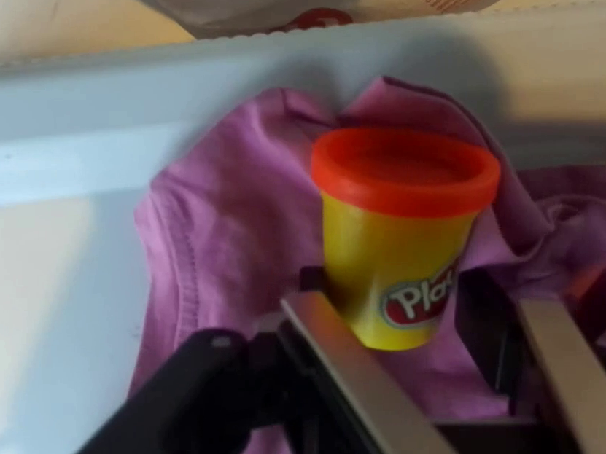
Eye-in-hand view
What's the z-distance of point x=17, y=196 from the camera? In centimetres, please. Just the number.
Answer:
18.0
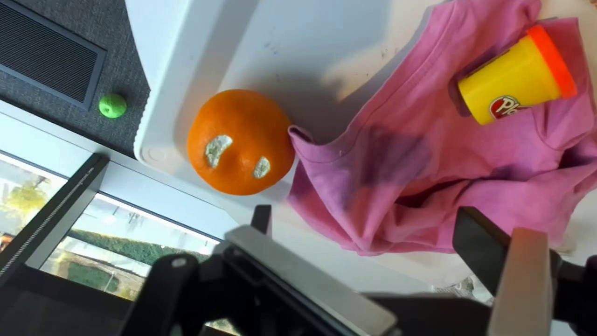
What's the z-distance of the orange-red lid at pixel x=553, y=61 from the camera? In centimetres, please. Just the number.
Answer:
19.8
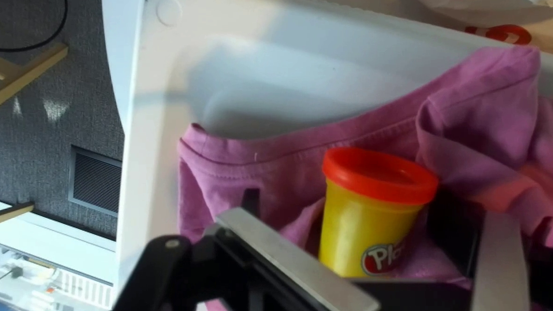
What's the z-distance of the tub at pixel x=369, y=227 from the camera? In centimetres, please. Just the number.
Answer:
13.5
